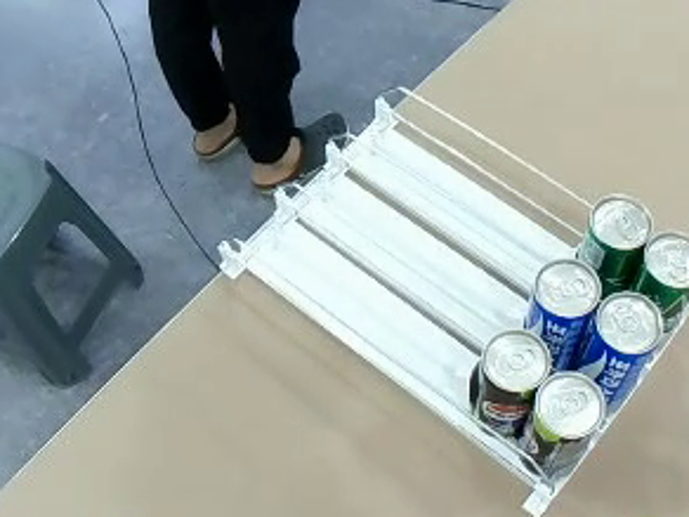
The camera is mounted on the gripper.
In terms of depth, which comes first from the camera: the dispenser @ (x=381, y=239) or the surface at (x=461, y=17)?
the dispenser @ (x=381, y=239)

What's nearer the camera in this picture, the surface at (x=208, y=227) or the surface at (x=536, y=17)?
the surface at (x=536, y=17)

Need to know how much deeper the surface at (x=114, y=5) is than the surface at (x=678, y=249). (in meters) Round it.
1.7 meters

